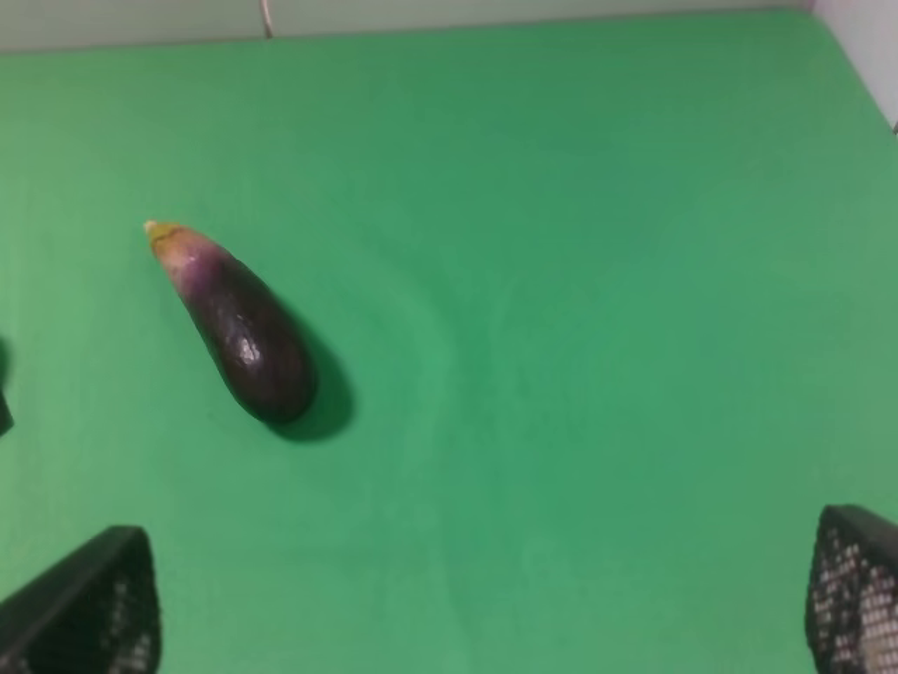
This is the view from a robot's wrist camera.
How wide do my fingers need to spread to hold the eggplant at pixel (239, 326)?
a) 3.9 centimeters
b) 8.0 centimeters
a)
Please report the distance between the lens and the eggplant at pixel (239, 326).
a) 29.1 centimeters
b) 20.7 centimeters
c) 40.8 centimeters
d) 57.2 centimeters
c)
